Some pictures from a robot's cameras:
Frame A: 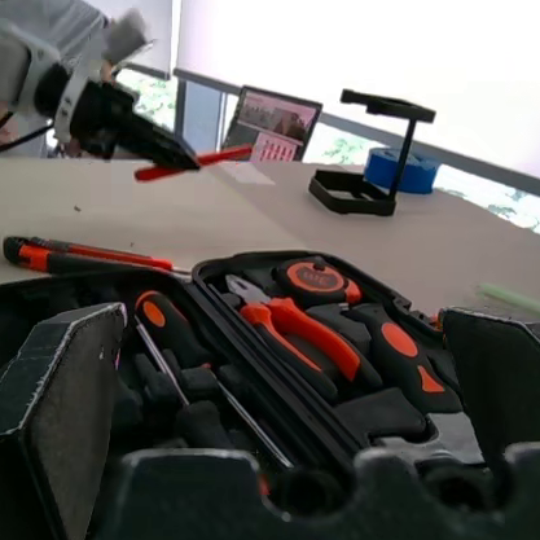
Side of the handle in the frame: left.
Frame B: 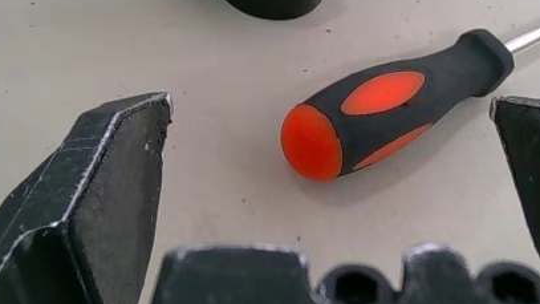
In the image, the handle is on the right.
